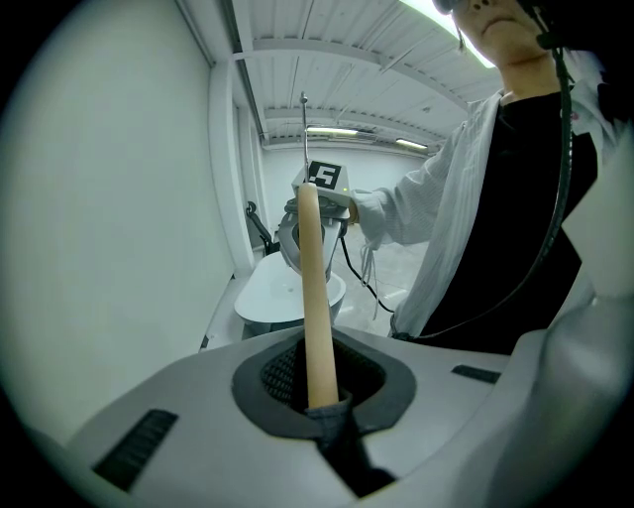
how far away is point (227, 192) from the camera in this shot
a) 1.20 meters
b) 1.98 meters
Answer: a
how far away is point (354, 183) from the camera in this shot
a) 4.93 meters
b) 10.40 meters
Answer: a
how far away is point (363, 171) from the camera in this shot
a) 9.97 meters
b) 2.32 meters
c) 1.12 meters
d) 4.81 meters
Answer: d
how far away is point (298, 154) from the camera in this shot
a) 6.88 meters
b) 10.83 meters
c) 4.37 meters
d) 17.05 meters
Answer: c
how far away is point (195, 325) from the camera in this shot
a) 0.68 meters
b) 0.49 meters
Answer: a
